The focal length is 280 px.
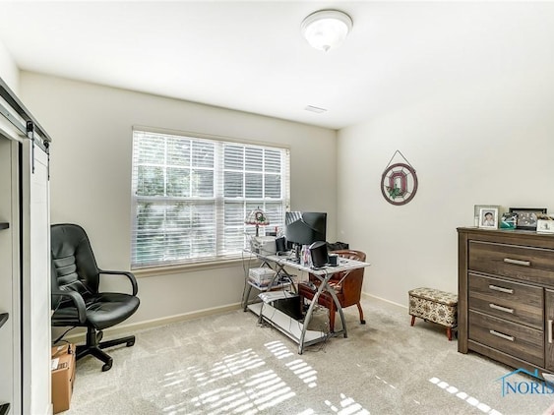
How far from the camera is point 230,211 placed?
12.1 feet

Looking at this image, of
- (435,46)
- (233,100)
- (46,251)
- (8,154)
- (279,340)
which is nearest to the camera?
(8,154)

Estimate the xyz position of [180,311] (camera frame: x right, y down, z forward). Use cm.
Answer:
(-111, 120, 331)

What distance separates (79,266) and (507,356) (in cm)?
379

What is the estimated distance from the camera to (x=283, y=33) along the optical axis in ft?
6.66

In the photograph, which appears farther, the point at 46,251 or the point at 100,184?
the point at 100,184

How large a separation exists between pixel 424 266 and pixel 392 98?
79.2 inches

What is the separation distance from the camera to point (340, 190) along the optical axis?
447cm

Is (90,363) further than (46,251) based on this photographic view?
Yes

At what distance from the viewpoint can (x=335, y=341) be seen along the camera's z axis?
2.72 metres

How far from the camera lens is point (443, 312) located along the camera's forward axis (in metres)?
2.70

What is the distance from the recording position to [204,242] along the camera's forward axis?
3507 millimetres

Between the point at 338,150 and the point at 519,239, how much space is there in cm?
285

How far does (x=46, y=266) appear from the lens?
1704mm

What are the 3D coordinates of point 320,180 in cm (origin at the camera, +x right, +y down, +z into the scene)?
(69, -43, 438)

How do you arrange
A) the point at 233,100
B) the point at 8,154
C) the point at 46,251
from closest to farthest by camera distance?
the point at 8,154 < the point at 46,251 < the point at 233,100

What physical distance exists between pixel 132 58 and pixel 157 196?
1.39 metres

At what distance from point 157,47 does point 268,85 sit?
1.06 m

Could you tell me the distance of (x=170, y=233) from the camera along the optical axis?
10.9ft

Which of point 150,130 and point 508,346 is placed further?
point 150,130

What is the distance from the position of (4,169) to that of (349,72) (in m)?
2.51

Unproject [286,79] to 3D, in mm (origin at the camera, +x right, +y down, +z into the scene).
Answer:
(103, -1261, 2746)

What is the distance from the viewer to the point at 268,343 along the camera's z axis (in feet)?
8.93
